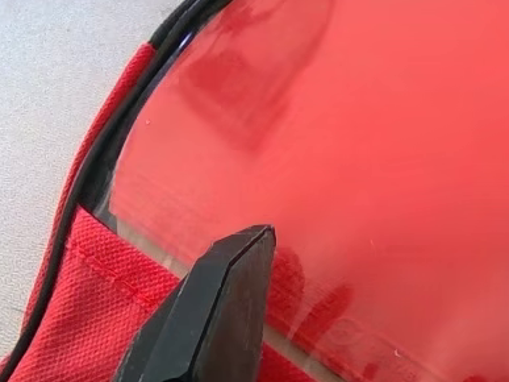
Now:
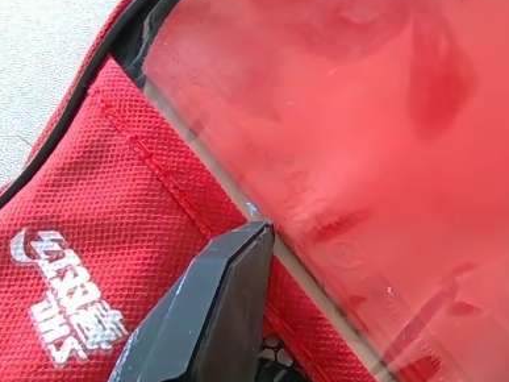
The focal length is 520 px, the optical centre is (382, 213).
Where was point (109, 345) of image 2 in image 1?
hidden
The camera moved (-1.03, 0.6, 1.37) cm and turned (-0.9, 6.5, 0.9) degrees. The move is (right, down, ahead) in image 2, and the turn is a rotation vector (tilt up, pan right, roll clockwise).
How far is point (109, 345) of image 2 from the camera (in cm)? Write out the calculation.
Same point in image 1: hidden, so can't triangulate
Depth by eye ≈ 11.5 cm
